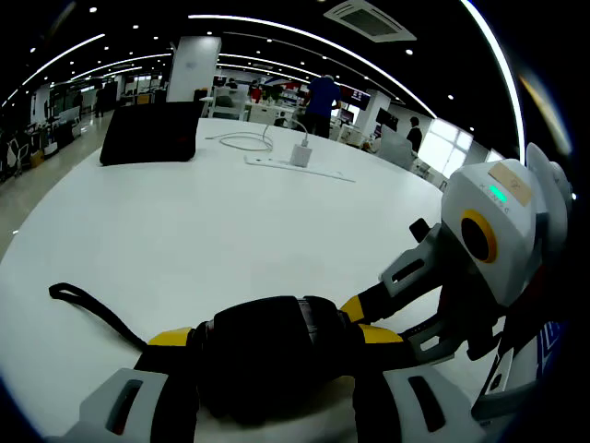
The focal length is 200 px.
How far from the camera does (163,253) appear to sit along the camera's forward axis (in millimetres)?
175

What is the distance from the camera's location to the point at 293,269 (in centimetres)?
20.7

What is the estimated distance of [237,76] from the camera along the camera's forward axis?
4625 millimetres

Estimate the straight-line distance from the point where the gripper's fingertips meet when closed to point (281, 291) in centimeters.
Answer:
6.7

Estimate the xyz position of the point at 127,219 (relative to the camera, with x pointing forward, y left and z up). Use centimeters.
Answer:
(19.3, 19.7, 1.9)

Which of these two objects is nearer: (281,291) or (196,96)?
(281,291)

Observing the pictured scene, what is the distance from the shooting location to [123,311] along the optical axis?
11.6 centimetres

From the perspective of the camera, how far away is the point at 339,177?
482 mm

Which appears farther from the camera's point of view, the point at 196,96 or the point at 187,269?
the point at 196,96

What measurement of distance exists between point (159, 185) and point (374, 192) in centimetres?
50.6

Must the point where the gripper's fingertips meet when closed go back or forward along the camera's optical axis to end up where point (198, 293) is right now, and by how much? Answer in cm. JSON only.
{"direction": "forward", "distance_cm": 4.0}

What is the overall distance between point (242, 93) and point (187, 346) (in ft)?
10.312

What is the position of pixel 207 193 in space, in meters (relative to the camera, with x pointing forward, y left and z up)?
(0.277, 0.112, 0.062)

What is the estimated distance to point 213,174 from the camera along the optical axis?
0.326m

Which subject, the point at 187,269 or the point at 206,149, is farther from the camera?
the point at 206,149

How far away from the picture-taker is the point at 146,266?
0.157 meters

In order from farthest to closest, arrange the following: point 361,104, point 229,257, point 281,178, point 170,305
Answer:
point 361,104 → point 281,178 → point 229,257 → point 170,305

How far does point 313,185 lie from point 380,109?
15.095ft

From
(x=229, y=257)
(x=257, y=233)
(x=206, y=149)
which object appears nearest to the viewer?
(x=229, y=257)

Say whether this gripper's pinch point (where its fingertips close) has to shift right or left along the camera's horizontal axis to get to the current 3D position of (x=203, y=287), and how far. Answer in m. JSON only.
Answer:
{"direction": "left", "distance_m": 0.074}

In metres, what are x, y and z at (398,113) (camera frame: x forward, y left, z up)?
(5.078, -4.131, 4.270)

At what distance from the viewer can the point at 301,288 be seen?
190mm

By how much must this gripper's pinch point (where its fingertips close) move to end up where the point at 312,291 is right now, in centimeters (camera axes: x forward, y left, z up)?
(7.4, -2.6, 0.2)

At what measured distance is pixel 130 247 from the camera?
0.165m

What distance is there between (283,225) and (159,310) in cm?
18.3

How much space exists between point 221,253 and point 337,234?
0.166 meters

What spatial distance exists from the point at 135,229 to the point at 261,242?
0.156 metres
